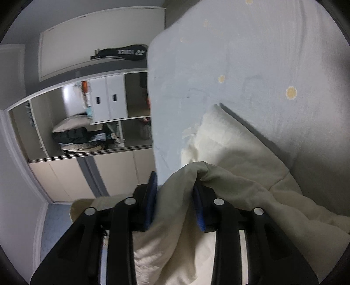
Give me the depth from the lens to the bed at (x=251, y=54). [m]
0.102 m
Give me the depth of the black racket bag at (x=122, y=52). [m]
1.312 m
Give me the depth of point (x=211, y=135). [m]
0.170 m
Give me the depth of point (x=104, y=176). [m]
1.546 m
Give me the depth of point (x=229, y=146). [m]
0.144 m
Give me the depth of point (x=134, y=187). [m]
1.762 m
